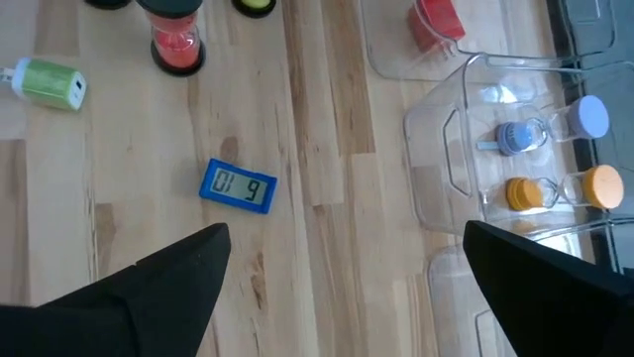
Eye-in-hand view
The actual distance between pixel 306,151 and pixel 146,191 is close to 15.0 cm.
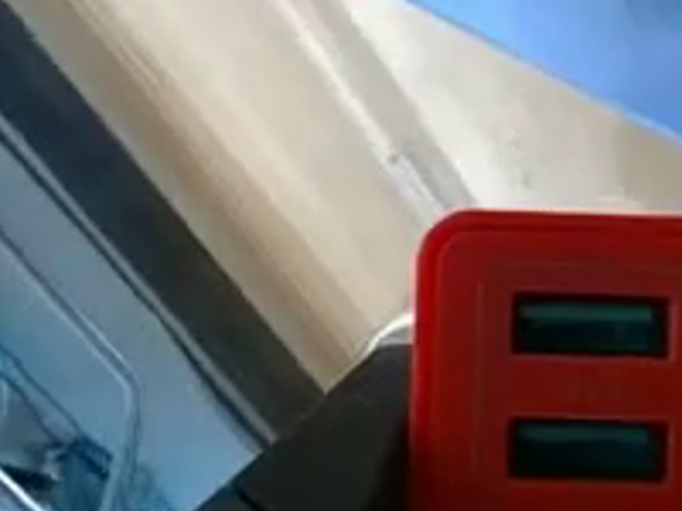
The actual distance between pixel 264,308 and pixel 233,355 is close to 1.6 cm.
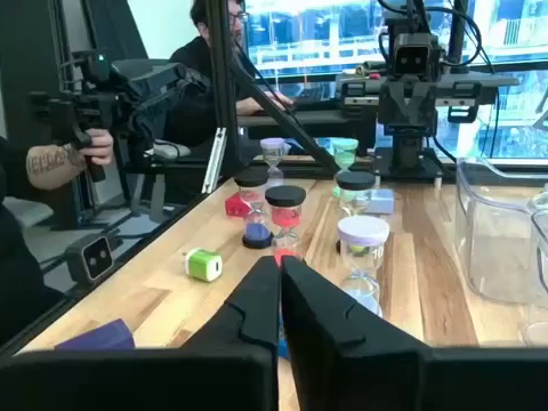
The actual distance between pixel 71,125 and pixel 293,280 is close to 76.5 cm.
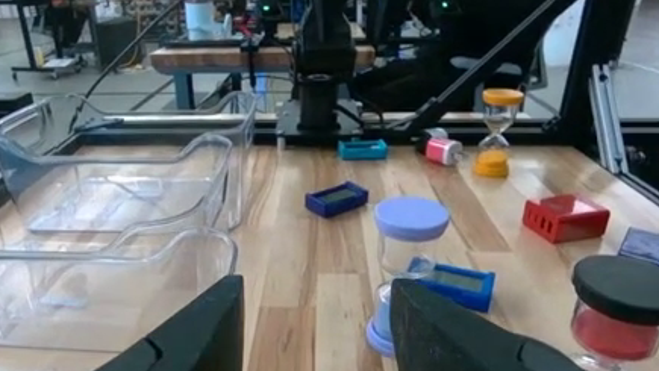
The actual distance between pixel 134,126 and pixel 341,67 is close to 30.2 cm.
